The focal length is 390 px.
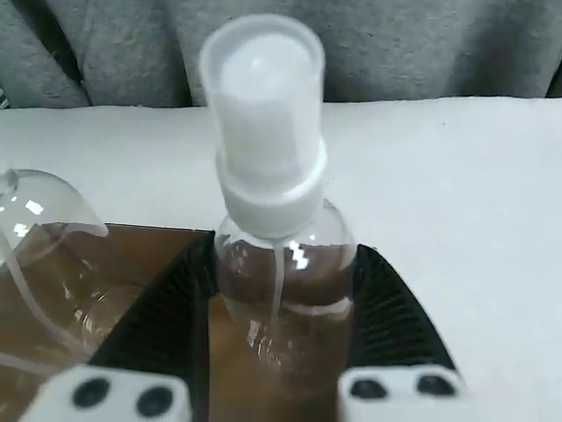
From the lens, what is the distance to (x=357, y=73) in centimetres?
27.6

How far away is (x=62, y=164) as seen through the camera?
291 mm

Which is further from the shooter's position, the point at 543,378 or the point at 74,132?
the point at 74,132

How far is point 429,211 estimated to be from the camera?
22.9 centimetres

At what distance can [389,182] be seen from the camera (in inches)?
9.70

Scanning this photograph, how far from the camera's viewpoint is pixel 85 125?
1.052 ft

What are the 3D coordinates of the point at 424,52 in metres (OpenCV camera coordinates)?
(0.088, -0.104, 0.260)

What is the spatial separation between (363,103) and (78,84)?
0.241 metres

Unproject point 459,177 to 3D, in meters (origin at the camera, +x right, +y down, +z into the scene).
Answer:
(0.104, -0.021, 0.243)

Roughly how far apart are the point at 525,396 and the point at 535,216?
0.328 ft

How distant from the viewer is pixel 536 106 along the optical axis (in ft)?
0.916

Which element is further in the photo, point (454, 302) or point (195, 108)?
point (195, 108)

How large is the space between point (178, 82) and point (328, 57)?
12.0 cm

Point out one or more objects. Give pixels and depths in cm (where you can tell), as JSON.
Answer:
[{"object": "capped bottle", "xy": [281, 303]}, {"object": "box", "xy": [140, 264], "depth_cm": 18.7}]

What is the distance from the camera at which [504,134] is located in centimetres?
26.4

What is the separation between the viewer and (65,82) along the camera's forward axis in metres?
0.342

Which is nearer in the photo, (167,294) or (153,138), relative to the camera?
(167,294)

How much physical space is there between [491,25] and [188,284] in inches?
9.85
